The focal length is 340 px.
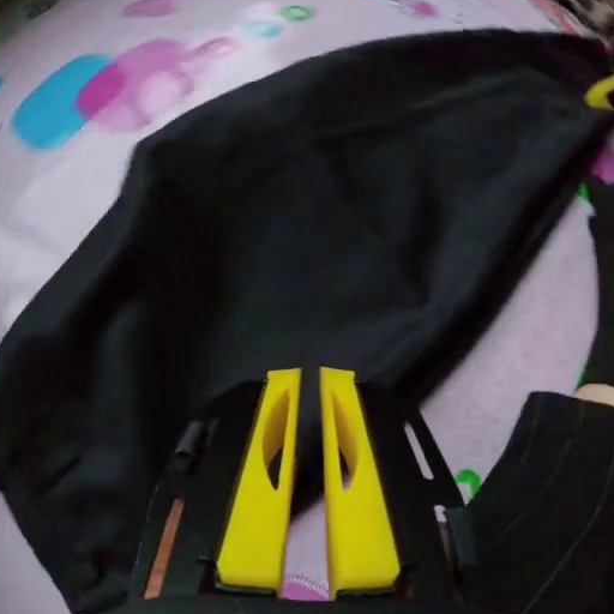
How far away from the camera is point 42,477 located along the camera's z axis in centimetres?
15.2

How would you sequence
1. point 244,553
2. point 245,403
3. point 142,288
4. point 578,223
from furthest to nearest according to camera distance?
point 578,223 → point 142,288 → point 245,403 → point 244,553

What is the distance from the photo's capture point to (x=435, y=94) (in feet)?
0.80

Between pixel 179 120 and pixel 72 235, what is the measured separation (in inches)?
4.35

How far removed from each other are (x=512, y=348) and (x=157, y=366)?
0.24 m

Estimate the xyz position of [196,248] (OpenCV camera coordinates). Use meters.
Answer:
(-0.064, -0.035, 0.190)

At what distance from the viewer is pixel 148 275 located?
0.18m

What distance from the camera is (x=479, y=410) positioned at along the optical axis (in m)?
0.21

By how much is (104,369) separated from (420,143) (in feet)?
0.87

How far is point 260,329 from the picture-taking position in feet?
0.64

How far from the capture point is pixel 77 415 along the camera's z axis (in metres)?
0.16

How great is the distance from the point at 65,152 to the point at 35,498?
262mm

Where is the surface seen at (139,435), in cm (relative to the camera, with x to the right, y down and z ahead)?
(-9.6, 7.0, 16.6)

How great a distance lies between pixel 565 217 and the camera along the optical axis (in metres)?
0.25

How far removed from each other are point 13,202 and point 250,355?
241mm

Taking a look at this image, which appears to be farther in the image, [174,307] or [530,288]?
[530,288]

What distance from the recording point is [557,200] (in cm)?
24.7

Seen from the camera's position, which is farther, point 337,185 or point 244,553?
point 337,185

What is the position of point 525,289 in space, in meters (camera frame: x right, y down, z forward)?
(0.170, -0.021, 0.234)

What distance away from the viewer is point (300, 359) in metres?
0.19

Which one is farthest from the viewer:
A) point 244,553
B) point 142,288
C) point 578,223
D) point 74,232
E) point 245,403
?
point 578,223

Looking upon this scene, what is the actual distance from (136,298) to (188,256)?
0.126 feet

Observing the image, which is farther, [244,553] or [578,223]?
[578,223]
